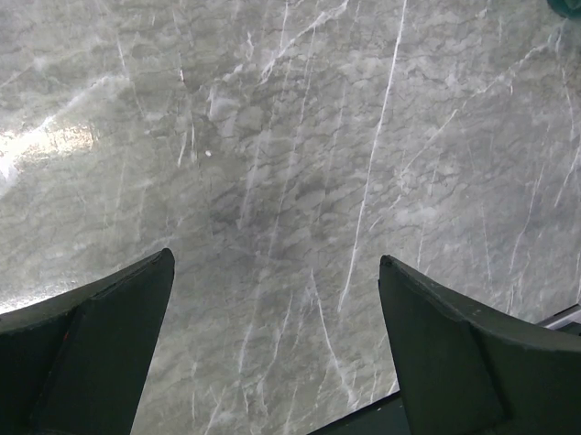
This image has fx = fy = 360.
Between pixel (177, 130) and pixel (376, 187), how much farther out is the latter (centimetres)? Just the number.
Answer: 7.1
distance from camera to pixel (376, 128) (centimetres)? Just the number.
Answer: 31.4
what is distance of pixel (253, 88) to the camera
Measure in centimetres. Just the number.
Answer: 26.7
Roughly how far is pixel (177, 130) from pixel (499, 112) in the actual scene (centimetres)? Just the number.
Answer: 32.8
